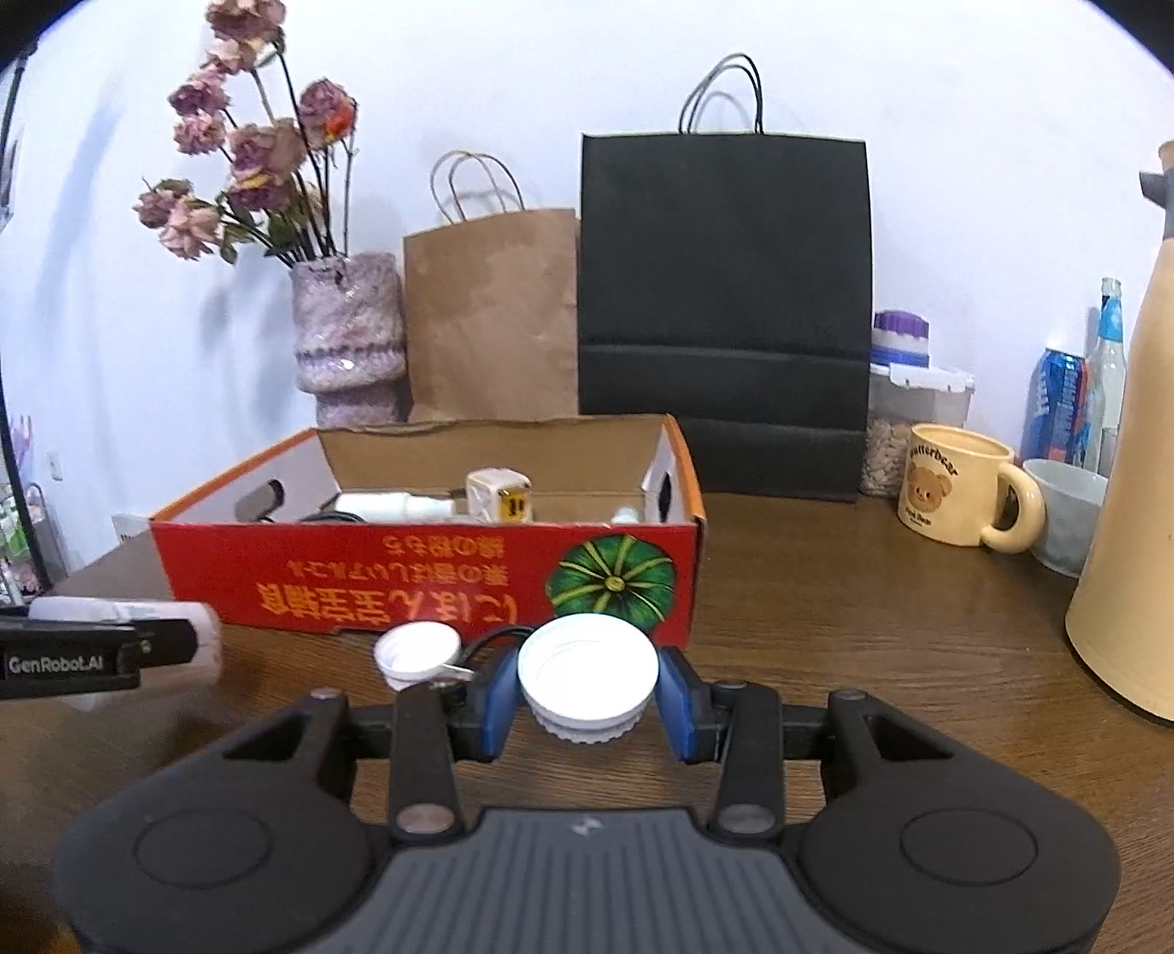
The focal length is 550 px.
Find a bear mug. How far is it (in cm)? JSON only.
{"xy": [954, 485], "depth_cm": 34.5}
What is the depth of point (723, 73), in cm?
40.9
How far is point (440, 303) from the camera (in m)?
0.531
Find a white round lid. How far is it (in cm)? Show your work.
Location: (588, 679)
Opposite edges: (519, 678), (657, 678)
Size in pixels = 657 - 519 = 138 px
Real size: about 3.3 cm
Distance = focal length * real size / size in pixels = 550 * 3.3 / 138 = 13.2 cm
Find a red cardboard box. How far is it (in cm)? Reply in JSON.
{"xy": [426, 580], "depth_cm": 25.3}
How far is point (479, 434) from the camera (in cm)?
45.5
